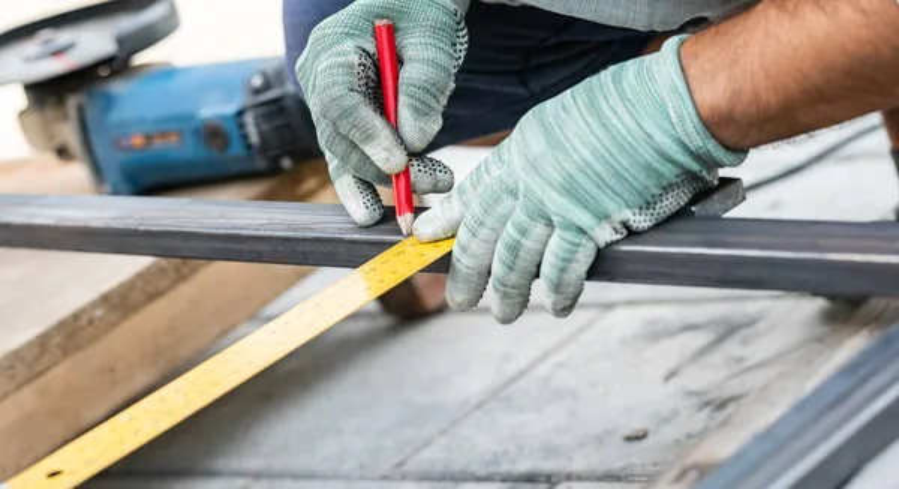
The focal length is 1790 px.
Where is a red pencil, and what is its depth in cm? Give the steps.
Position in the image: (391, 116)
Endpoints: (382, 20), (408, 234)
Size in pixels = √((408 − 382)² + (234 − 20)²) = 216 px
Real size ≈ 13.5 cm
Depth = focal length × real size ÷ size in pixels = 1790 × 13.5 ÷ 216 = 111.9 cm
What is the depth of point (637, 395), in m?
1.52
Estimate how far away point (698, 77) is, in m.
1.03
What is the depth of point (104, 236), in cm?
126.2
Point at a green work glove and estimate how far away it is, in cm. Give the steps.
Position in the image: (576, 186)
Endpoints: (447, 285), (689, 96)
Size in pixels = √((689 − 447)² + (285 − 96)²) = 307 px
Real size ≈ 18.0 cm
Depth = focal length × real size ÷ size in pixels = 1790 × 18.0 ÷ 307 = 105.0 cm
